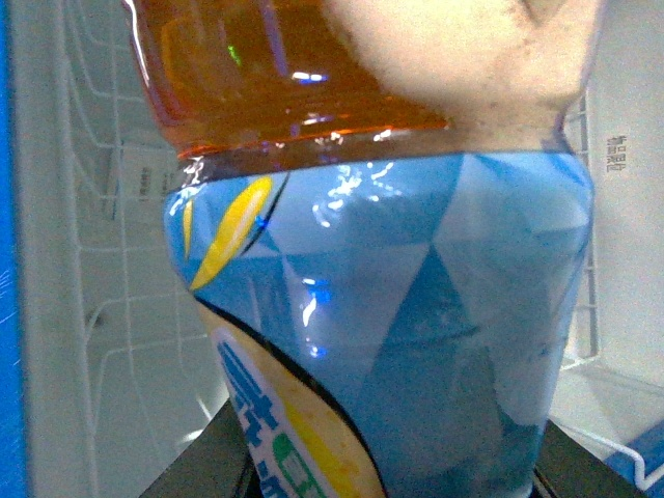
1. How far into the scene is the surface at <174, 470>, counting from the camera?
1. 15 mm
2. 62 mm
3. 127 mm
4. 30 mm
2.
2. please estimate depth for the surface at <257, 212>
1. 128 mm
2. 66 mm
2.
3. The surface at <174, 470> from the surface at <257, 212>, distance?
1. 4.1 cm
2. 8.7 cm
1.
